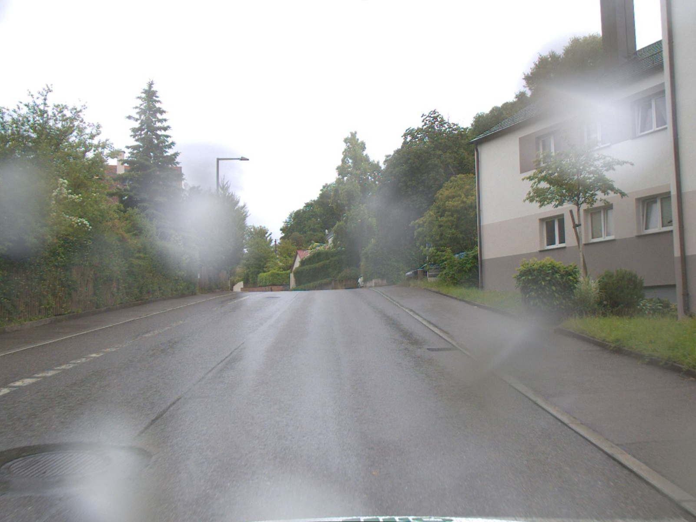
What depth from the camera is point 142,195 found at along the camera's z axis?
3192 centimetres

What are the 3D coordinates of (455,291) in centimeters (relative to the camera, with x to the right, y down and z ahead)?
(395, 105, 2567)

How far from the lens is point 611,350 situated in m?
10.8

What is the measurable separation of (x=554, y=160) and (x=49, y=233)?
13.0 metres

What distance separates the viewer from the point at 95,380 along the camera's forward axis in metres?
9.17

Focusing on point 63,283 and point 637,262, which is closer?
point 63,283

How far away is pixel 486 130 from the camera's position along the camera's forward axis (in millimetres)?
27697

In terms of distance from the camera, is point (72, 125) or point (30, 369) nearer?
point (30, 369)

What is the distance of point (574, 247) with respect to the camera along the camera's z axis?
75.0ft

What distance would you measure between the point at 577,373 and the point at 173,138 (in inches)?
1096

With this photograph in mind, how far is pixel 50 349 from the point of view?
41.1 feet

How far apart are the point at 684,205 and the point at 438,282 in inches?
736

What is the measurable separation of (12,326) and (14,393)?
728cm

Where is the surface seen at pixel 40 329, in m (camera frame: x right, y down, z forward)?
(-6.80, 1.46, 15.67)

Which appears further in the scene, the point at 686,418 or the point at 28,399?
the point at 28,399

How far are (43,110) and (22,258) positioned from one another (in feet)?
33.8

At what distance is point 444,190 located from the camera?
36.6m

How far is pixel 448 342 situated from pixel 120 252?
13231mm

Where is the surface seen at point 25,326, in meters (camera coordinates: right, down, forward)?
(-7.05, 1.36, 15.52)

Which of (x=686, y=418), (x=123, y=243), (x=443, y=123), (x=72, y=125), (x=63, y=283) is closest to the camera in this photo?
(x=686, y=418)

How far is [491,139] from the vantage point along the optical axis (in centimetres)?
2689

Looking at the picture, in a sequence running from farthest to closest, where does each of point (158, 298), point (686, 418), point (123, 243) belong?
point (158, 298)
point (123, 243)
point (686, 418)

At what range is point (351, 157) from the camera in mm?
76230
